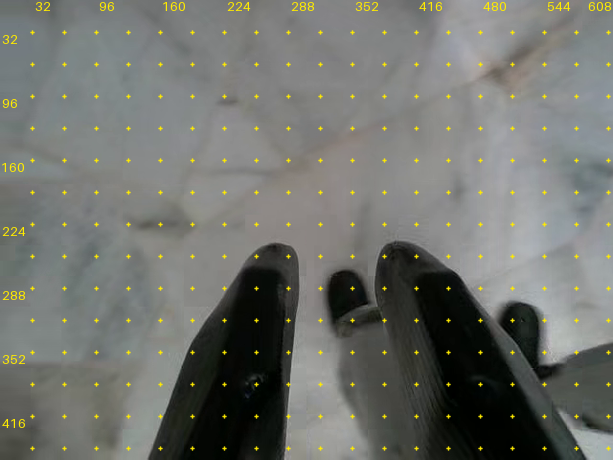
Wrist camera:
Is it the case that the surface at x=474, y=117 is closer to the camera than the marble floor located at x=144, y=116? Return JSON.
{"result": true}
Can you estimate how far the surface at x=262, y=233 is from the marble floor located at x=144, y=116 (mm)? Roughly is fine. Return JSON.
{"result_mm": 376}
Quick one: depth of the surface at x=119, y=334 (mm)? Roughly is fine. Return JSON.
{"result_mm": 731}
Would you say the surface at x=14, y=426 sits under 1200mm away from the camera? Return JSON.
{"result": true}
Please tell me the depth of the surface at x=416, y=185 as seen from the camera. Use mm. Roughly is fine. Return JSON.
{"result_mm": 682}
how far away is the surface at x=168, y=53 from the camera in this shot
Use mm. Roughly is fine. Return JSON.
{"result_mm": 816}
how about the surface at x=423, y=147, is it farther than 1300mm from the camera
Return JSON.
{"result": false}
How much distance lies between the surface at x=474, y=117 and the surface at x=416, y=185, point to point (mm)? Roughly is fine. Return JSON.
{"result_mm": 160}
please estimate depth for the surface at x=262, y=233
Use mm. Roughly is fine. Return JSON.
{"result_mm": 695}
